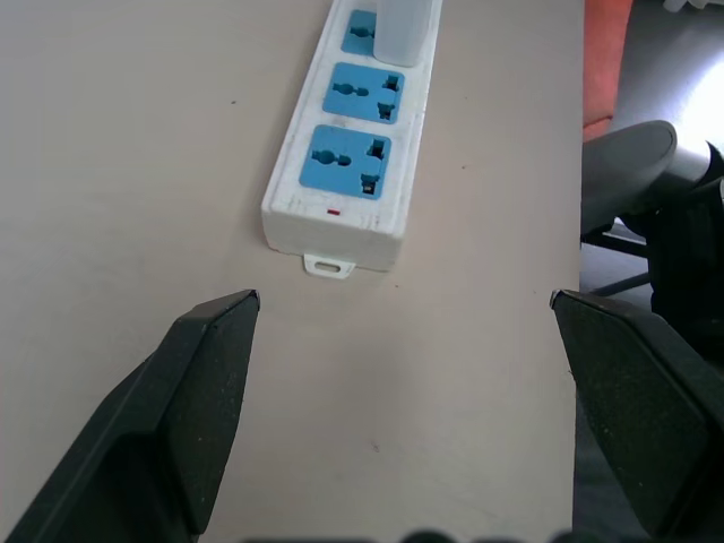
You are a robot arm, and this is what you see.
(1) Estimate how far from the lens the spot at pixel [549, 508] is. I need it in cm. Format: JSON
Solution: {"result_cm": 16.1}
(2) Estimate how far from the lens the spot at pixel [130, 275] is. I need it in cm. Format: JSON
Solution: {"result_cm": 18.5}
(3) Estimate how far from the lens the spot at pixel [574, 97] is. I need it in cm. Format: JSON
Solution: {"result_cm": 25.7}
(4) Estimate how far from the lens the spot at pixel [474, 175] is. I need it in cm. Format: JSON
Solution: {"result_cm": 22.3}
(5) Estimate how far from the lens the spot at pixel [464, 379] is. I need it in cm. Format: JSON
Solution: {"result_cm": 17.9}
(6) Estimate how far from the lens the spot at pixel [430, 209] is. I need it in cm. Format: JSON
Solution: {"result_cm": 21.1}
